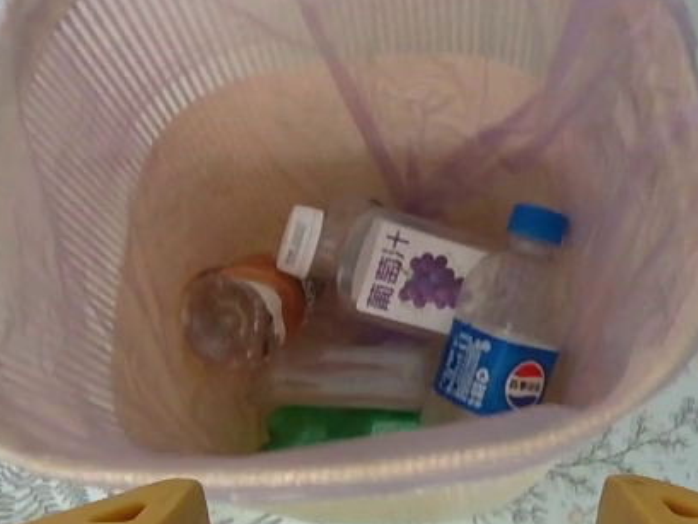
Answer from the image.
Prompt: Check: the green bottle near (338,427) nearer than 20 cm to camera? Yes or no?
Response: No.

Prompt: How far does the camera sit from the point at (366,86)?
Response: ~37.6 cm.

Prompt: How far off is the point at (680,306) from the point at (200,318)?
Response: ~26.4 cm.

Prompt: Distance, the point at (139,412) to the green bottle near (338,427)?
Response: ~14.4 cm.

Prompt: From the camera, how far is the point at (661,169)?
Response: ~20.5 cm.

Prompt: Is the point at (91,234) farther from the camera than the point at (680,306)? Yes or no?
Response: Yes.

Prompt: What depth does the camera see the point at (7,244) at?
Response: ~24.3 cm.

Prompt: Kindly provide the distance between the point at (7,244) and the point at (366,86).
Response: ~20.7 cm.

